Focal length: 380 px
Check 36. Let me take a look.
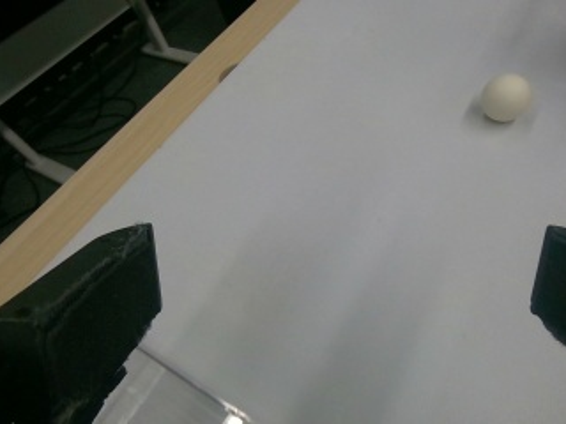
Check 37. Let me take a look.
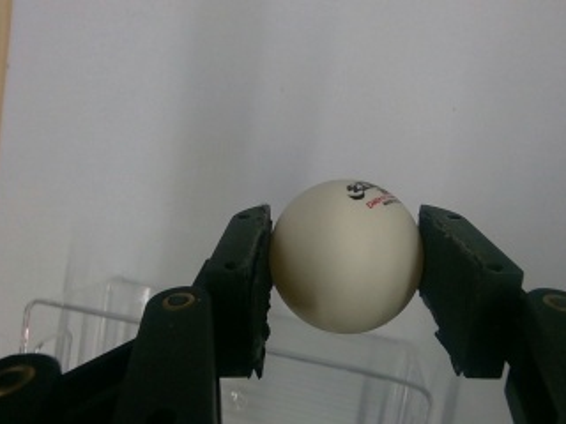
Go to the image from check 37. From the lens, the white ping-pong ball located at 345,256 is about 2.9 inches away.
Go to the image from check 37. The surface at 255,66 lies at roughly 11.6 inches from the camera.
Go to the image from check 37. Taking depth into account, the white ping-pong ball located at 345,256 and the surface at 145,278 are 11.2 inches apart.
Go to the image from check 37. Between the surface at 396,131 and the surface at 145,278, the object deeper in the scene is the surface at 145,278.
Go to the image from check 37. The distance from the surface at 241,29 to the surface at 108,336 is 10.9 inches.
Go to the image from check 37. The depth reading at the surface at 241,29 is 11.7 inches.
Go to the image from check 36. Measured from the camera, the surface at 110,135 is 64.1 inches away.
